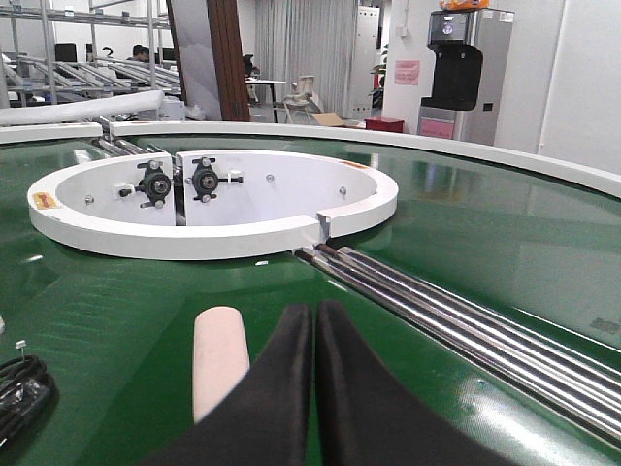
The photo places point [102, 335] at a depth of 45.8 cm.
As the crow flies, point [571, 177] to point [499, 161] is 23.7 cm.
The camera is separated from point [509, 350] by 46.2 cm.
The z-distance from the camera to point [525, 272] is 64.9 cm.
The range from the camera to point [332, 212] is 72.2 cm.
